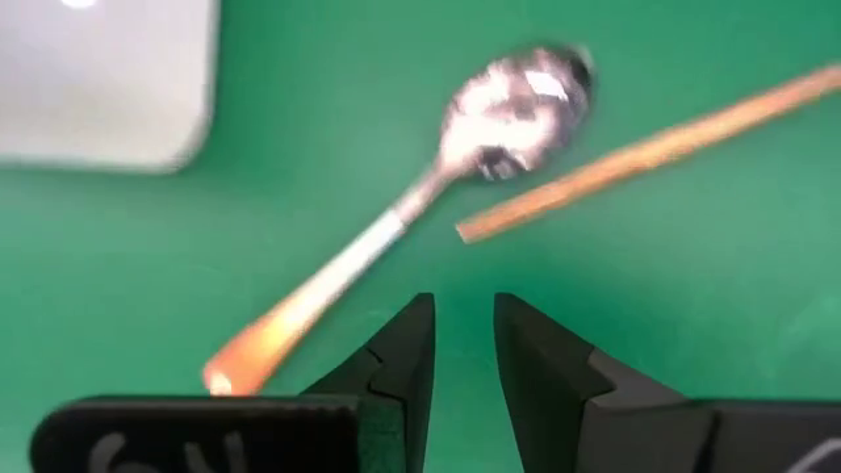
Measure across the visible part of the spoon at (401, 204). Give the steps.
Actual size ≈ 15.9 cm
Edge pixels: (222, 348), (583, 59)
Apparent size = √((583 - 222)² + (348 - 59)²) = 462 px
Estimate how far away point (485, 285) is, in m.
0.139
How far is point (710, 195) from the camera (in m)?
0.127
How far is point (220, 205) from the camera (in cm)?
15.7
